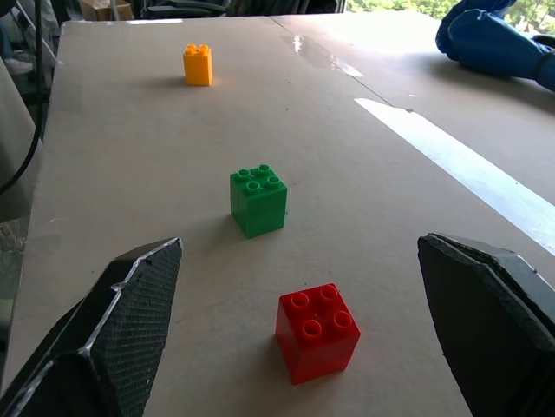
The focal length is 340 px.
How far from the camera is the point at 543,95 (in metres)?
0.476

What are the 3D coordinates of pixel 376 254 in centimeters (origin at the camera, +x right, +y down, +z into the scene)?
(7.5, 3.1, 24.1)

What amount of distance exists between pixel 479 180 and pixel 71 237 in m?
0.342

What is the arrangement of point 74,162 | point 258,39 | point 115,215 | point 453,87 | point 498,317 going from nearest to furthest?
point 498,317 → point 115,215 → point 74,162 → point 453,87 → point 258,39

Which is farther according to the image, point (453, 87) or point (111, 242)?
point (453, 87)

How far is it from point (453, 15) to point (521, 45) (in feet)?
0.368

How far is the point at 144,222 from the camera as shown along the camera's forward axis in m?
0.252

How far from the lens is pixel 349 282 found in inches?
8.73

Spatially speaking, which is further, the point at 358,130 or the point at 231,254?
the point at 358,130

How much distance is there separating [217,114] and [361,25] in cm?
49.6

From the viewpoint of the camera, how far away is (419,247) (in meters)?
0.099

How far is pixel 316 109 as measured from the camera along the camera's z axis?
40.0 cm

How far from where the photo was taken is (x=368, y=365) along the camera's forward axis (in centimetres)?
18.2

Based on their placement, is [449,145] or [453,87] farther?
[453,87]

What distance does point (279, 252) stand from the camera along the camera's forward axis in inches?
9.40

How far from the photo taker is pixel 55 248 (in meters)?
0.230

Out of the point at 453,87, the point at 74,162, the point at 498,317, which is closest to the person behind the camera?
the point at 498,317

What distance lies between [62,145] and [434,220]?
0.340 metres

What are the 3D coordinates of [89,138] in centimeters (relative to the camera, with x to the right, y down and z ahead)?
(-17.7, -6.9, 33.3)

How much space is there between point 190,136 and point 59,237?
0.155 metres

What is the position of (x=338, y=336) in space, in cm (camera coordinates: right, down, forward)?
(3.1, 5.9, 15.8)

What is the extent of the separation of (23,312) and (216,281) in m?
0.109

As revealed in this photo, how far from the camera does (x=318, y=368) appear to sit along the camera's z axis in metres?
0.170
